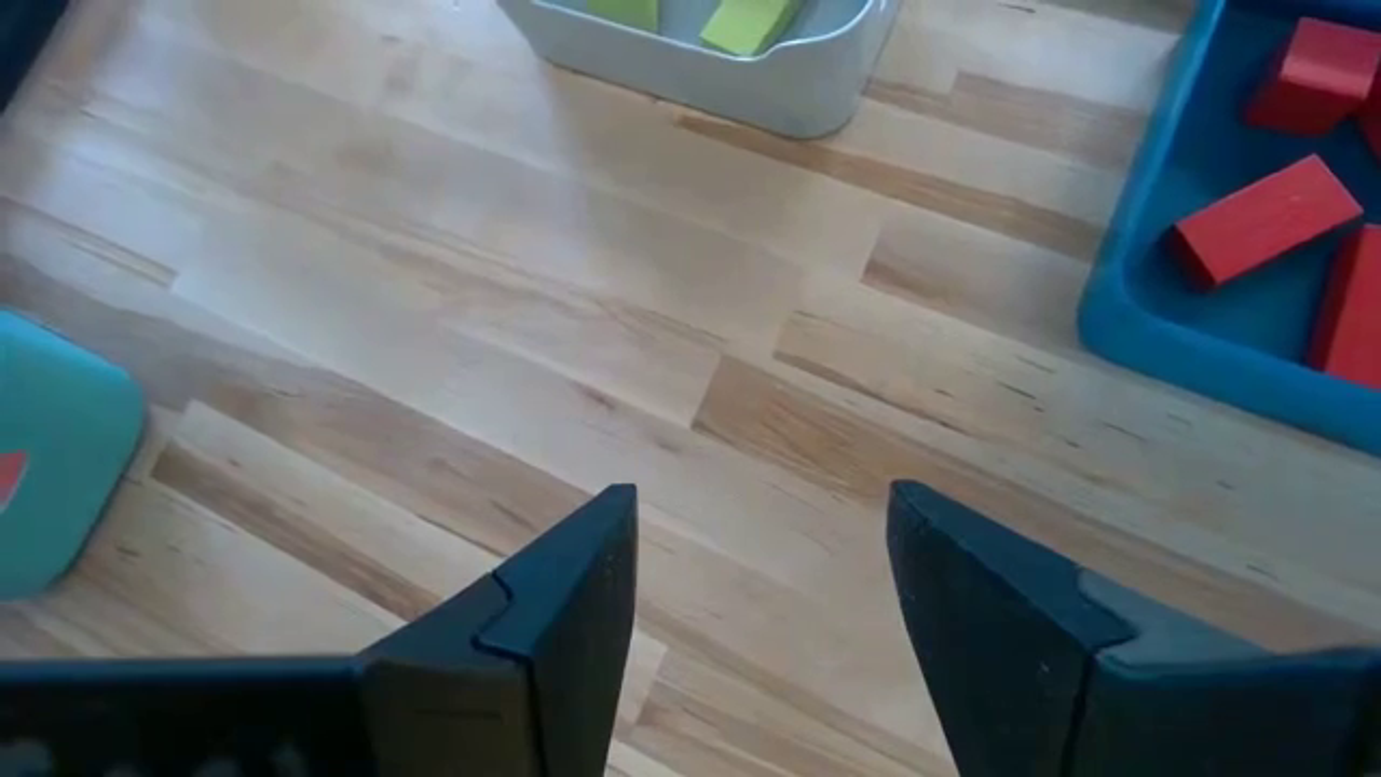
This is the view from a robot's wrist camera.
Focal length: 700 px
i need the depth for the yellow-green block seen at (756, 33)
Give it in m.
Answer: Roughly 0.331 metres
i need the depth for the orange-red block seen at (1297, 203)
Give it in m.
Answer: Roughly 0.275 metres
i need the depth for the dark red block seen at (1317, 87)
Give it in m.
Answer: Roughly 0.270 metres
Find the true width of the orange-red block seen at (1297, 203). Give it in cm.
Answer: Roughly 2.9 centimetres
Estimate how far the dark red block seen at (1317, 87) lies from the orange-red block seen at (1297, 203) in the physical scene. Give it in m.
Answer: Roughly 0.045 metres
